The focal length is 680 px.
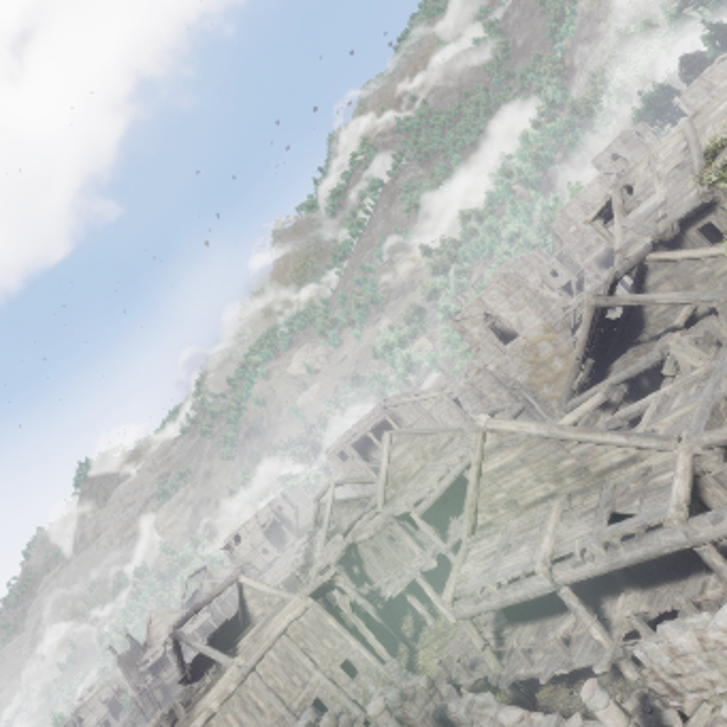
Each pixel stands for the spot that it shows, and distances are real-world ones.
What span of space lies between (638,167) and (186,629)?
63225 mm

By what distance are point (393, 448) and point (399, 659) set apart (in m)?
11.7

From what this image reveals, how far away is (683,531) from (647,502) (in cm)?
142

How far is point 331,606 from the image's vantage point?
45.3 meters

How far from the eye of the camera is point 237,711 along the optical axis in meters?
30.6

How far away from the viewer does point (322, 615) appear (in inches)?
1367

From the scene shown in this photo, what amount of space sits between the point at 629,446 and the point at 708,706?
20.7 feet

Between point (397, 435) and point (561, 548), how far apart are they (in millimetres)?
23068

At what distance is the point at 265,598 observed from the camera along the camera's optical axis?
122 ft

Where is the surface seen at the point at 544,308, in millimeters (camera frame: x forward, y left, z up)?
(53570, -12912, 4137)

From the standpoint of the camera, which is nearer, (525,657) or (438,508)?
(525,657)

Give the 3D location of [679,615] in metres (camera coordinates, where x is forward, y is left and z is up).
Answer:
(18.90, -7.66, -6.29)

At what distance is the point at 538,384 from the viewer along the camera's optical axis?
5451 centimetres

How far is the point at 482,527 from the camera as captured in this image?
24410 millimetres

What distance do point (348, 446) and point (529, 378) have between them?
18.3m

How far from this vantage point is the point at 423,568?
3695cm

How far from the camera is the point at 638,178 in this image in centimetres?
3748

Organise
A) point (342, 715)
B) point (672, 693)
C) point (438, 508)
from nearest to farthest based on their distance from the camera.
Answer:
point (672, 693), point (342, 715), point (438, 508)

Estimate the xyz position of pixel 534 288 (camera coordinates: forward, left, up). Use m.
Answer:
(57.71, -13.12, 6.01)

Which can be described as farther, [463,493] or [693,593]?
[463,493]

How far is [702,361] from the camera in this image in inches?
910

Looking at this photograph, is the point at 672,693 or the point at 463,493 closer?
the point at 672,693

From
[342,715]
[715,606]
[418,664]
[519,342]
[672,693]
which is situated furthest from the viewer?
[519,342]
